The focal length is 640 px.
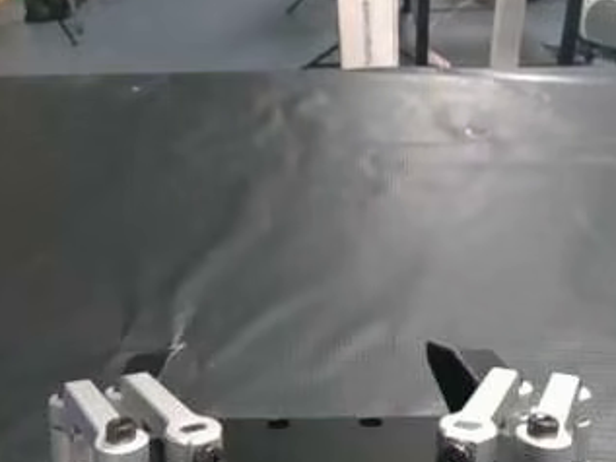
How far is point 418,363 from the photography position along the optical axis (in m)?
0.29

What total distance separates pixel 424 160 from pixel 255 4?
10.894 feet

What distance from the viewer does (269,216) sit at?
0.38 metres

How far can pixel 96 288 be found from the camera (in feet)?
1.12

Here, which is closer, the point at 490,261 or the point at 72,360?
the point at 72,360

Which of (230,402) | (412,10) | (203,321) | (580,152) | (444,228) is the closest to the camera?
(230,402)

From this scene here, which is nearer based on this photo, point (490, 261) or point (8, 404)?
point (8, 404)

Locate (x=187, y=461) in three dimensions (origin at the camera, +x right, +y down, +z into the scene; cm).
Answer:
(-2.7, 5.2, 14.4)

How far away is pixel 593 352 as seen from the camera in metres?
0.29

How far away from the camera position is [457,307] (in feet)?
1.03

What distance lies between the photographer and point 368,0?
3.907 feet

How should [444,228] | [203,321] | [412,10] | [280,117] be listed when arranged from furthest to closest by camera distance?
1. [412,10]
2. [280,117]
3. [444,228]
4. [203,321]

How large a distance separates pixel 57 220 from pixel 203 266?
0.11 meters

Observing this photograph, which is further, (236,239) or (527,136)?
(527,136)

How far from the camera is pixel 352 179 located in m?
0.41

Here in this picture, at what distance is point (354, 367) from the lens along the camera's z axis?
0.942 ft

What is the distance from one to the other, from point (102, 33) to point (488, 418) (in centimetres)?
350.6

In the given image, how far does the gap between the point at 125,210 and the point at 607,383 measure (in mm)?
282

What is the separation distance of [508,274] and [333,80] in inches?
10.53

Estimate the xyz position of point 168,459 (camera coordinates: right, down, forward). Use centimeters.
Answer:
(-3.3, 5.3, 14.8)

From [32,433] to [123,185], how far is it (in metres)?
0.20

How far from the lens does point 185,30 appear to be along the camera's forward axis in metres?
3.24

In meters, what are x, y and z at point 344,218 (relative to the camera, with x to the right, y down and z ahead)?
(0.021, -0.008, 0.380)
